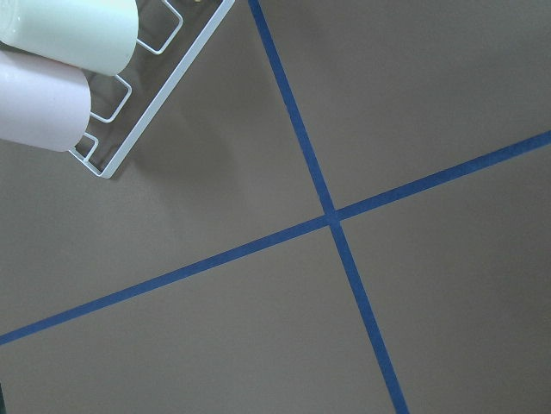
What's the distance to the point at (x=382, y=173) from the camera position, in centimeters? 34.3 cm, roughly.
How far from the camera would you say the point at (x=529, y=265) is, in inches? 12.1 in, roughly.
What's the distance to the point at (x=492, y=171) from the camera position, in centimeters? 32.0 cm.
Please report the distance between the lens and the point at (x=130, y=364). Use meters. Somewhere near 0.392 m.
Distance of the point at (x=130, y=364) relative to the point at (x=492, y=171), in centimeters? ~37.1 cm
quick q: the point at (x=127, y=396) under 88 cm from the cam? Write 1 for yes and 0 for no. 1
